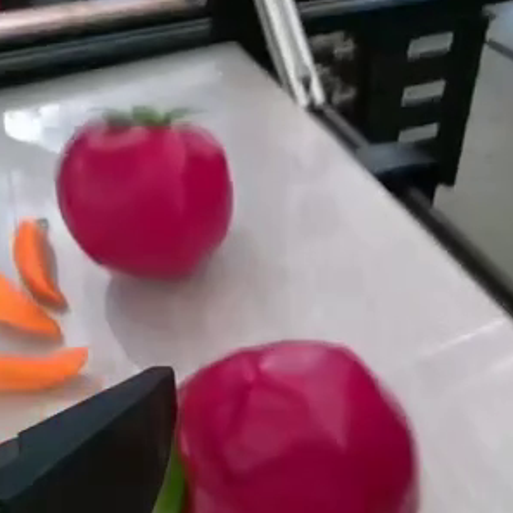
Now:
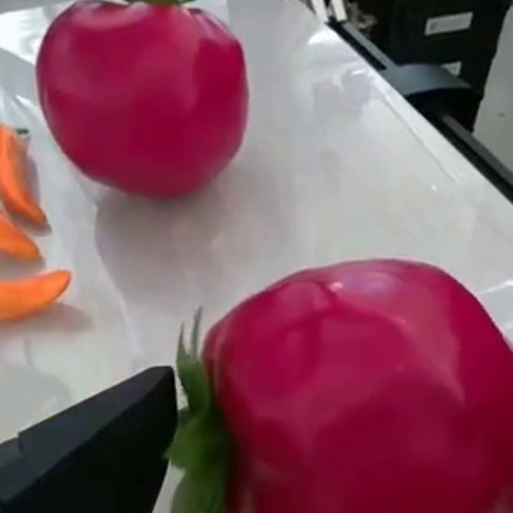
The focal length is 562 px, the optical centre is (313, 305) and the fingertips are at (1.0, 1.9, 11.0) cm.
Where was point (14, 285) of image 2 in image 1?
[41, 361]
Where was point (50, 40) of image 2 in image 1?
[68, 161]
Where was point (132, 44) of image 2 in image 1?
[132, 161]
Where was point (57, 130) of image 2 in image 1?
[75, 230]
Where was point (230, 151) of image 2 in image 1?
[218, 238]
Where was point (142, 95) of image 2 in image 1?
[142, 201]
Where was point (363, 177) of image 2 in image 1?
[338, 251]
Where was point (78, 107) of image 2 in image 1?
[92, 213]
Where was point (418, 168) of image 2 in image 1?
[387, 242]
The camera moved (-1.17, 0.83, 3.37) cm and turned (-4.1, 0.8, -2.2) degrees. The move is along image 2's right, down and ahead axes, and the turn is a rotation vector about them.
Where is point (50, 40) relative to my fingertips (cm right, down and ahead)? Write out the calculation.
Match in image 1: (68, 161)
Lens distortion: small
With the camera's turn undone = (68, 161) rotated by (4.1, -0.8, 2.2) degrees = (60, 106)
Disparity in y = 106 - 40 = 66 px
Pixels from centre = 106 - 305 = -199 px
Depth = (focal length * move down - pixels from centre * move ahead) / disparity = (562 * 0.83 - (-199) * 3.37) / 66 = (466.46 - (-670.63)) / 66 = 1137.09 / 66 = 17.2 cm
Right of the camera = (x - centre x) * depth / focal length = (50 - 313) * 17.2 / 562 = -8.0 cm
Down from the camera = (y - centre y) * depth / focal length = (40 - 305) * 17.2 / 562 = -8.1 cm
Offset = (right, down, depth) - fingertips = (-8.0, -8.1, 17.2) - (1.0, 1.9, 11.0) = (-9.0, -10.0, 6.2) cm
Between the fingers? no
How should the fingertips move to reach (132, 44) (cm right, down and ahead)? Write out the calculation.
Match in image 1: (132, 161)
Lens distortion: small
With the camera's turn undone = (132, 161) rotated by (4.1, -0.8, 2.2) degrees = (126, 109)
Disparity in y = 109 - 44 = 65 px
Pixels from centre = 109 - 305 = -196 px
Depth = (focal length * move down - pixels from centre * move ahead) / disparity = (562 * 0.83 - (-196) * 3.37) / 65 = (466.46 - (-660.52)) / 65 = 1126.98 / 65 = 17.3 cm
Right of the camera ≈ -5.7 cm
Down from the camera ≈ -8.2 cm
Offset = (right, down, depth) - fingertips = (-5.7, -8.2, 17.3) - (1.0, 1.9, 11.0) = (-6.7, -10.1, 6.3) cm
Between the fingers? no
